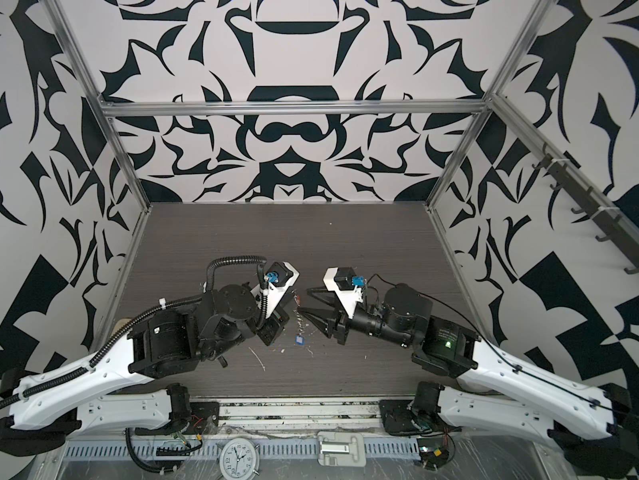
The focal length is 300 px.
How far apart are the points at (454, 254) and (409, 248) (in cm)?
18.4
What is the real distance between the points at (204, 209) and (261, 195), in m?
0.243
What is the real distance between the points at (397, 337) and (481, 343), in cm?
12.5
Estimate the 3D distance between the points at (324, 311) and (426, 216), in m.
0.872
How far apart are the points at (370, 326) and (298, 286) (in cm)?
15.1
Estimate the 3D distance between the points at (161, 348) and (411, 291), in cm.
37.4
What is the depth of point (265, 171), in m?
1.161
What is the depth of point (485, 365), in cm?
45.7
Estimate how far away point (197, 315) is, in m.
0.415
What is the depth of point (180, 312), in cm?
45.5
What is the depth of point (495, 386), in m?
0.467
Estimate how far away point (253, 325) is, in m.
0.485
